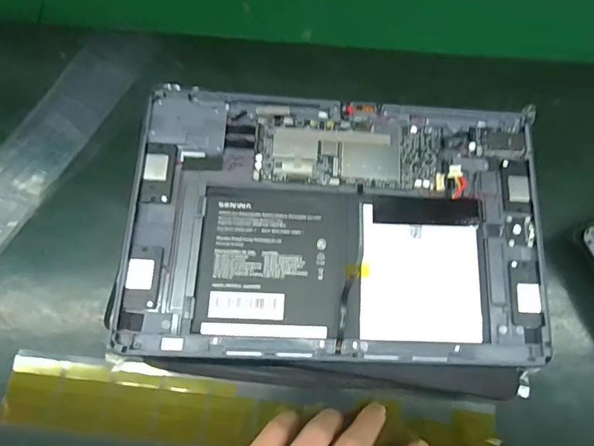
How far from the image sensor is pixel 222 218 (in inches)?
10.85

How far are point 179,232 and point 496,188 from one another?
0.205 m

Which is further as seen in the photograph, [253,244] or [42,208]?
[42,208]

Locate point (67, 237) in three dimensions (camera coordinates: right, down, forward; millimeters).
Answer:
(-167, 11, 342)

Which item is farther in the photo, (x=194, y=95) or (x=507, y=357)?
(x=194, y=95)

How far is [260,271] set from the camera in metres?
0.267

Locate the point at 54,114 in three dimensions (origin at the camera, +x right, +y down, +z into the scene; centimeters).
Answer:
(-18.4, -8.3, 35.9)

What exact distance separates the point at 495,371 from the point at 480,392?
0.050 feet

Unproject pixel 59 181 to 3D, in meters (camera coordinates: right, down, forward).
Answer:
(-0.174, -0.031, 0.345)

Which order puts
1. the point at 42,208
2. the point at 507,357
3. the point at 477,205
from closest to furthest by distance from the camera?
the point at 507,357, the point at 477,205, the point at 42,208

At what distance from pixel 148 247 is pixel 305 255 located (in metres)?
0.093

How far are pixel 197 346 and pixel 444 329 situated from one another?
144 millimetres

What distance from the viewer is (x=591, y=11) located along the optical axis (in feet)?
1.345

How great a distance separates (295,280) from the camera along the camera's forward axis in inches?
10.44

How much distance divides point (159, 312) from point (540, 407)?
10.27 inches

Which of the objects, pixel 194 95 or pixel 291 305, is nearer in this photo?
pixel 291 305

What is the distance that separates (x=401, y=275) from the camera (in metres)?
0.265

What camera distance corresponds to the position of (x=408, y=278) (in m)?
0.265

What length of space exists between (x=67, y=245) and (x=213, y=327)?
0.500ft

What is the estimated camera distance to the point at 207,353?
255 mm

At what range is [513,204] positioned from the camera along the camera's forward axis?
27.8 cm

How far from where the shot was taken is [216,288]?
0.263 meters

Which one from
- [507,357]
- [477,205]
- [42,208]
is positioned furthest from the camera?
[42,208]
